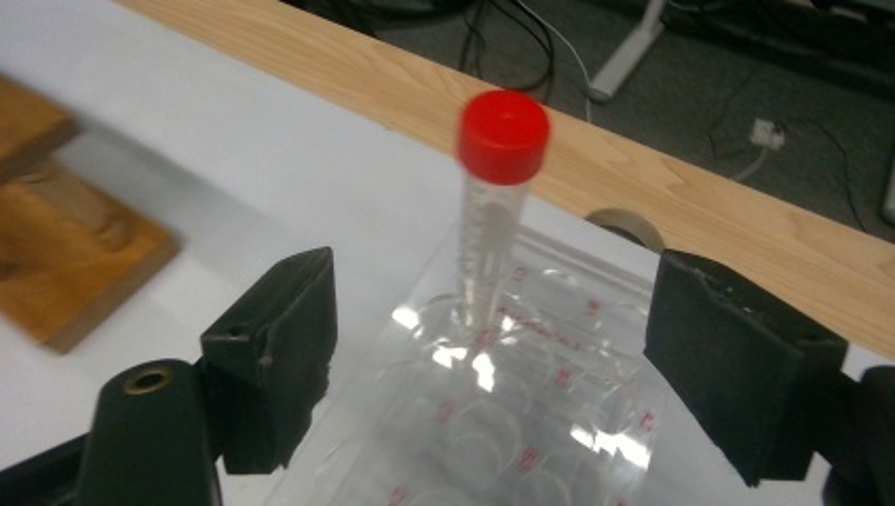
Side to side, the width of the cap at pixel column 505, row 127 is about 0.02 m.
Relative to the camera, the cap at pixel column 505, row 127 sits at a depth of 0.10 m.
